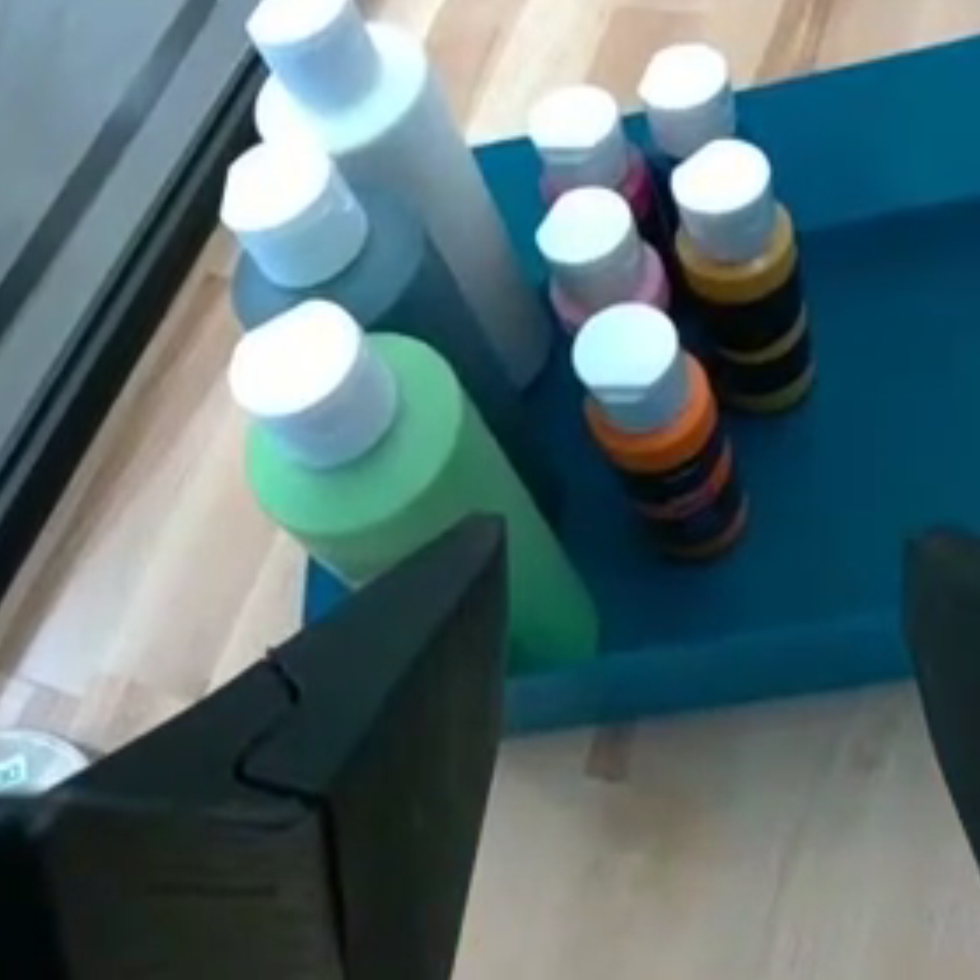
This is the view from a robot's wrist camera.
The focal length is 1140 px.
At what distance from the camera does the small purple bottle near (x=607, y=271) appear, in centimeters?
Maybe 30.1 centimeters.
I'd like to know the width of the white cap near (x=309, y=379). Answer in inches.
Close to 1.0 inches.
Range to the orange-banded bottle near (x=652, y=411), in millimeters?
Maybe 281 millimeters.
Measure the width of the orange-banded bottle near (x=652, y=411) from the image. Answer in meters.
Around 0.030 meters across.
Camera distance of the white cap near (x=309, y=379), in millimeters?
Maybe 214 millimeters.
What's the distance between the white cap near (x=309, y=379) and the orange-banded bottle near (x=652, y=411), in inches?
My estimate is 3.8 inches.
